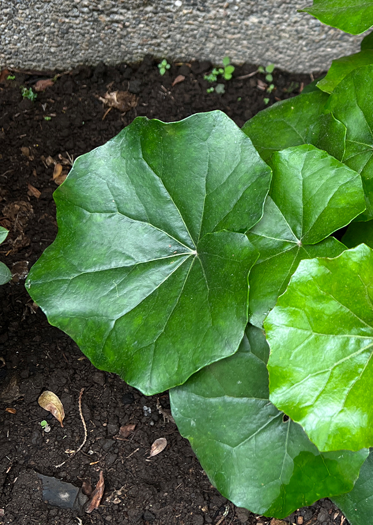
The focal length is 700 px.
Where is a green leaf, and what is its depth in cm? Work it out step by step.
Location: (154, 249)
Endpoints: (115, 370), (201, 114)
Apparent size = sqrt((201 - 115)^2 + (370 - 114)^2) = 270 px
Real size: about 22.3 cm
Depth = focal length * real size / apparent size = 700 * 22.3 / 270 = 57.8 cm
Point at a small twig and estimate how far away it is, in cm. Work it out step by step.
Location: (84, 426)
Endpoints: (75, 455), (83, 388)
Apparent size = sqrt((83 - 75)^2 + (455 - 388)^2) = 67 px
Real size: about 6.3 cm
Depth = focal length * real size / apparent size = 700 * 6.3 / 67 = 65.8 cm
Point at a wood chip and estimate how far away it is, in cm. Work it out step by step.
Location: (96, 495)
Endpoints: (89, 513), (102, 471)
Apparent size = sqrt((102 - 89)^2 + (513 - 471)^2) = 44 px
Real size: about 4.0 cm
Depth = focal length * real size / apparent size = 700 * 4.0 / 44 = 63.6 cm
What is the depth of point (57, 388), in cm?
65.7
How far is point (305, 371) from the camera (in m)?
0.517
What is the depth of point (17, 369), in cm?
65.6
